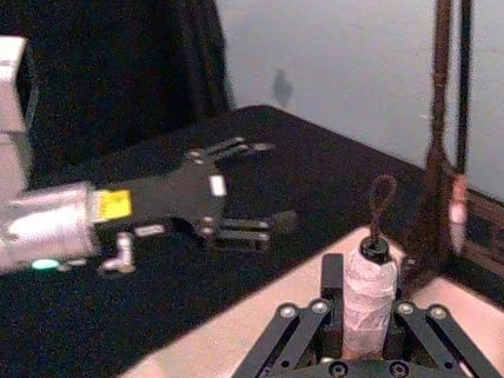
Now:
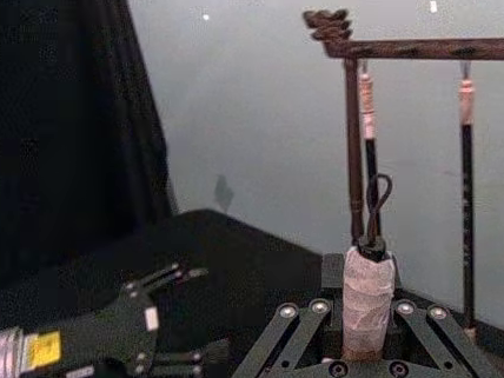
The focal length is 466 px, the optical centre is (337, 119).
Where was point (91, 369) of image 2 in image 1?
[160, 227]
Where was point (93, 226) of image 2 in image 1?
[155, 116]
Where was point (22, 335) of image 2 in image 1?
[94, 189]
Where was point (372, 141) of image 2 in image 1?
out of view
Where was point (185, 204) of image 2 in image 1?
[242, 99]
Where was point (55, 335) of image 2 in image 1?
[125, 192]
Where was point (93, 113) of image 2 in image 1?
[152, 2]
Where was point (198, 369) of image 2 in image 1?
[266, 236]
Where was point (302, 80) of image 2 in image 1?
out of view
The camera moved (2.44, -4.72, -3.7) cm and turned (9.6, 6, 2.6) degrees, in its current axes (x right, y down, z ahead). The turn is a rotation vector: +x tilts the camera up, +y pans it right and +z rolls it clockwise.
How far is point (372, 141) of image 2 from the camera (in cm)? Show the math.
In image 1: out of view, so can't triangulate
Depth by eye ≈ 35.9 cm
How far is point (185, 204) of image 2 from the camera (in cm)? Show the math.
In image 1: (242, 99)
Lens distortion: small
Corrected for the turn = (242, 99) rotated by (-9.6, -6, -2.6) degrees = (190, 184)
Shift in y = 184 - 204 = -20 px
Pixels from centre = 184 - 119 = 65 px
Depth = (focal length · move down - pixels from centre · move ahead) / shift = (466 · (-4.72) - 65 · (-3.7)) / (-20) = (-2199.52 - (-240.5)) / (-20) = -1959.02 / (-20) = 98.0 cm
